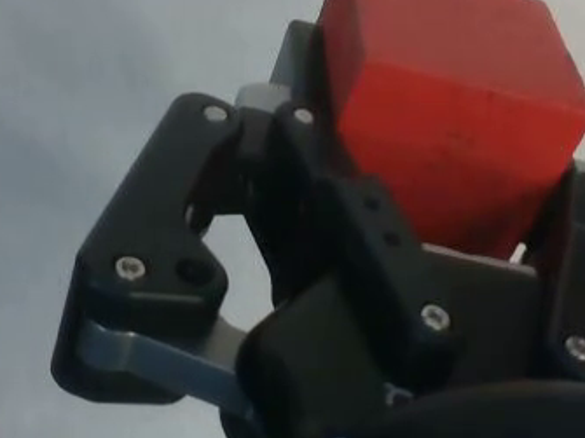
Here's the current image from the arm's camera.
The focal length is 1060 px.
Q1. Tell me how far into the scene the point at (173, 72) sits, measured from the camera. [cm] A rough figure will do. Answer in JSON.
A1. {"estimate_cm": 47}

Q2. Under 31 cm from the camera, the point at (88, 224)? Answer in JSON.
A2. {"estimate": false}

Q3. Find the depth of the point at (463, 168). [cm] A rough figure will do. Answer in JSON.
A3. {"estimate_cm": 19}

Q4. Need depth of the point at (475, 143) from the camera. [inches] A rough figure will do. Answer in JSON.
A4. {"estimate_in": 7}

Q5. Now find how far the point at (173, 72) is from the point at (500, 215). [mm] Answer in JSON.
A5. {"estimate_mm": 303}

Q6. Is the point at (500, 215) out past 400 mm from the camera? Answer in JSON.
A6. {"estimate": false}

